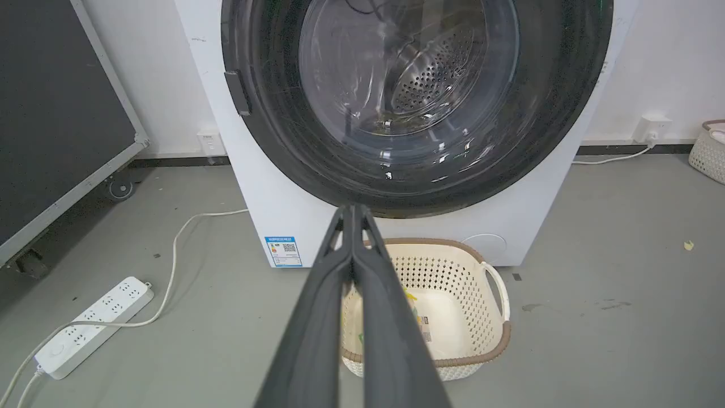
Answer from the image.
**Question:** Estimate the camera's range to the big black board seen at column 51, row 102. (Unit: cm)
**Answer:** approximately 73.5 centimetres

**Question:** In this picture, how far from the camera is the surface at column 56, row 31 in cm?
**Answer:** approximately 73.2 centimetres

